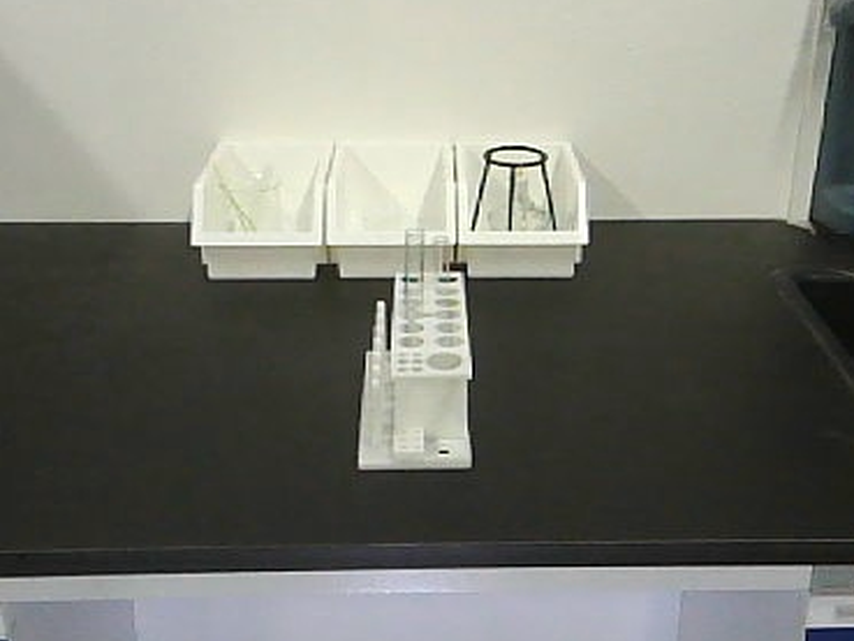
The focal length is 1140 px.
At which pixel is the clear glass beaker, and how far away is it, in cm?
(255, 190), 149.7 cm
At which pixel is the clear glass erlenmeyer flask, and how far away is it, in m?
(512, 197), 1.460 m
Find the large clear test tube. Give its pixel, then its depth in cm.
(413, 253), 135.0 cm
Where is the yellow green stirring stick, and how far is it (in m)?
(234, 202), 1.435 m
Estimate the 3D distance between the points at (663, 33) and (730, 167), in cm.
20.4
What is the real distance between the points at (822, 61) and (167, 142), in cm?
86.7
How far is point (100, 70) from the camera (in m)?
1.492
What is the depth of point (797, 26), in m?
1.470
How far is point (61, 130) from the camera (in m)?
1.519
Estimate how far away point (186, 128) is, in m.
1.509
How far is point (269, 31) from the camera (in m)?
1.459
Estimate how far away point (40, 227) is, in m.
1.562
